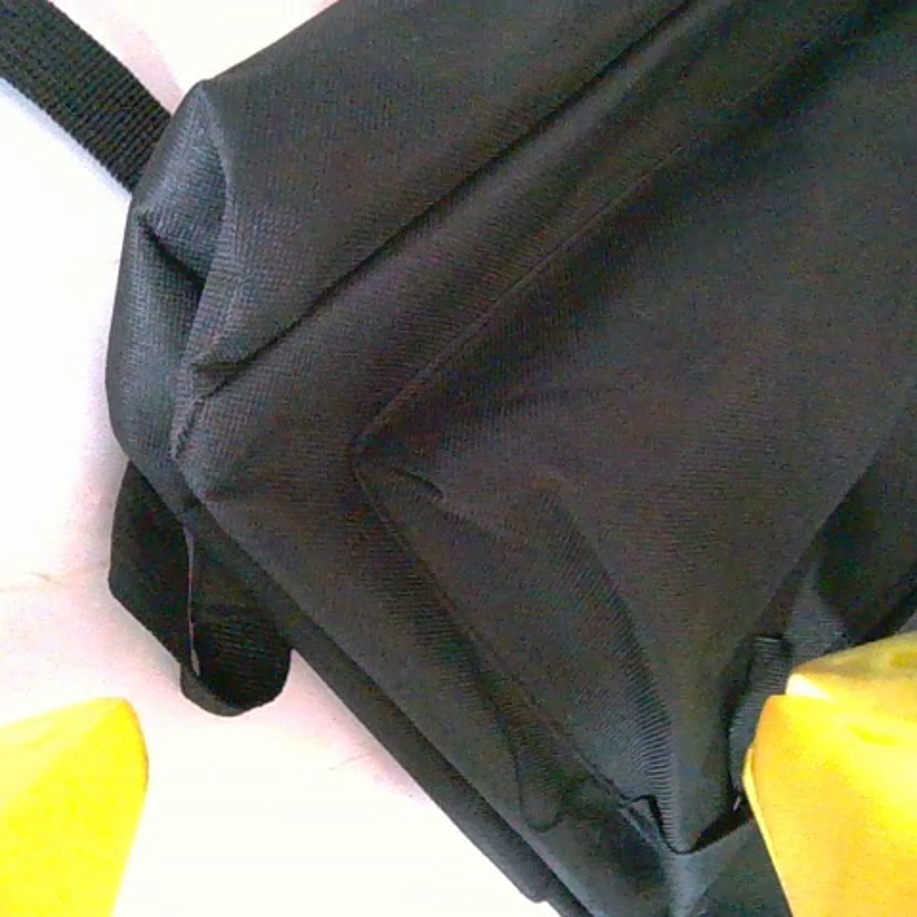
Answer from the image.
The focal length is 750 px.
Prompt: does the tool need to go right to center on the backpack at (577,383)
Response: Yes.

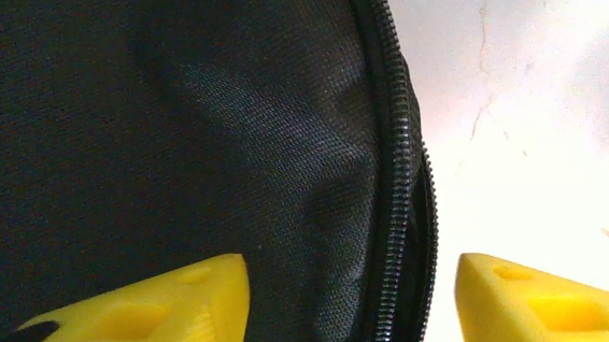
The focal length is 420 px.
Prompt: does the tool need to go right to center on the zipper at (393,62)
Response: Yes.

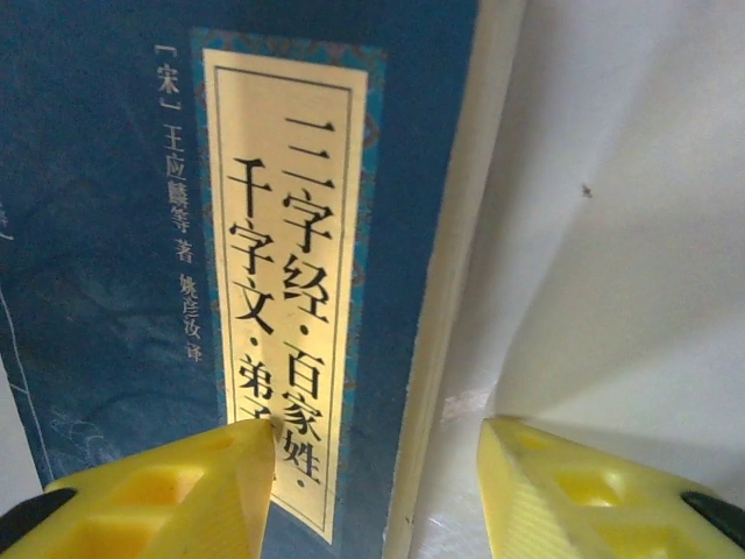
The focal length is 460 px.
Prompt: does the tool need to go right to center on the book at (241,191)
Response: No.

